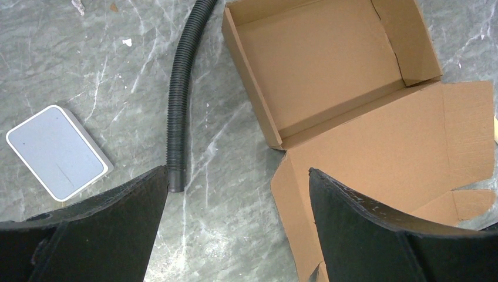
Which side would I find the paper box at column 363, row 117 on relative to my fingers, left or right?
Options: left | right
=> right
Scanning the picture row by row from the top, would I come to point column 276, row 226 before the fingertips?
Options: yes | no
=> no
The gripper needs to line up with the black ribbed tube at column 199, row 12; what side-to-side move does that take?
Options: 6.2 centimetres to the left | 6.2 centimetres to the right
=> 6.2 centimetres to the left
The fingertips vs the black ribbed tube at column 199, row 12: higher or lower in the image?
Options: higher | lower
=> lower
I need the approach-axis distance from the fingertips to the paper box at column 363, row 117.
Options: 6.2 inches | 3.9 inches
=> 6.2 inches
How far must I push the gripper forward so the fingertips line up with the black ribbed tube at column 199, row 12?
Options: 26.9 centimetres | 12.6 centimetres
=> 26.9 centimetres
